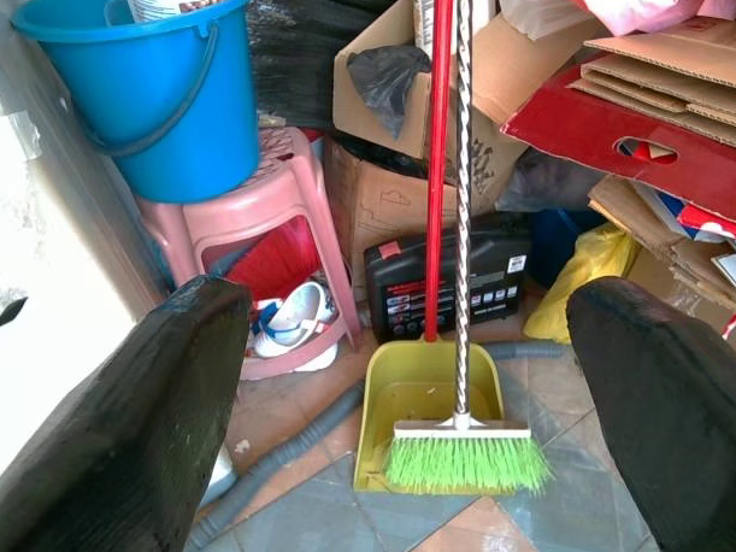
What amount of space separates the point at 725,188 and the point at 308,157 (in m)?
0.584

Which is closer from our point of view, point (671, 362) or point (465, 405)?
point (671, 362)

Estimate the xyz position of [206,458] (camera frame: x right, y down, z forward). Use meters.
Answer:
(-0.027, 0.031, 0.083)

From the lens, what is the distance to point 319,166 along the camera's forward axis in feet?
2.755

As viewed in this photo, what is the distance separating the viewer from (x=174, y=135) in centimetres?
60.3

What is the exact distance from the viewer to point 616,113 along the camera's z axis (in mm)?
488

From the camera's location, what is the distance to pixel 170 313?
0.076 m

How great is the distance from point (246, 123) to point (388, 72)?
8.60 inches

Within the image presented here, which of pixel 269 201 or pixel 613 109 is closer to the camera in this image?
pixel 613 109

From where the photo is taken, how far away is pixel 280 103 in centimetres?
82.5

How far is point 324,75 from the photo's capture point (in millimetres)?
840

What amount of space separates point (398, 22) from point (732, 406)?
893 millimetres

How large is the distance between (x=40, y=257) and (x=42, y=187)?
0.193 ft

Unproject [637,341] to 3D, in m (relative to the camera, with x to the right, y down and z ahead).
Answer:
(0.042, 0.010, 0.076)

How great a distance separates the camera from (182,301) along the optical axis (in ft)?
0.264

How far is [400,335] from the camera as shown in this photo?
984 millimetres

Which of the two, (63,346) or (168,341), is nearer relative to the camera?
(168,341)
